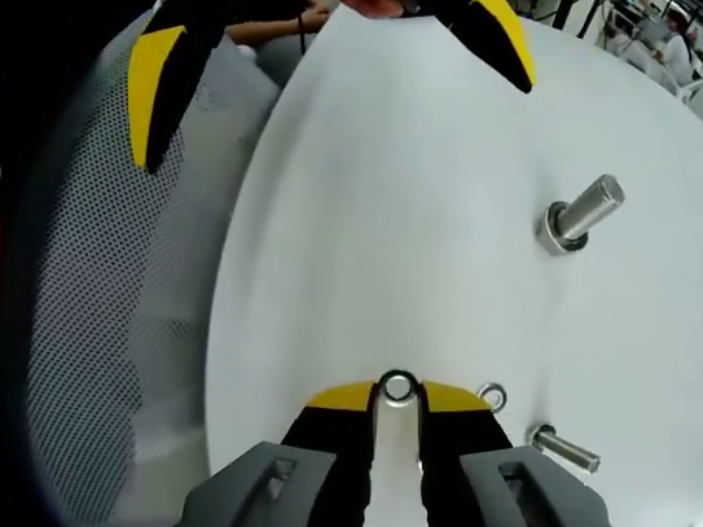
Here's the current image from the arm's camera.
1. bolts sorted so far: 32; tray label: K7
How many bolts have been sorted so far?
So far, 32 bolts have been sorted.
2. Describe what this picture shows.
Black and yellow gripper fingers reach over a white table with some metal bolts and small rings on it, with people partly visible in the background.
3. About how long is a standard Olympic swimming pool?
50 metres
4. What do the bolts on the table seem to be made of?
They seem to be made of shiny, silver-coloured metal.
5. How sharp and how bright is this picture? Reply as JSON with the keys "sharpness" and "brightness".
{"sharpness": "somewhat soft", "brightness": "bright on the table, dark along the left edge"}
6. So is the slim small bolt at (565, 449) further from the camera than 6 centimeters, would you say? Write 1 for yes and 0 for no.
1
7. Please verify whether the lens is less than 20 centimeters from pixel (414, 383). Write 1 for yes and 0 for no.
1
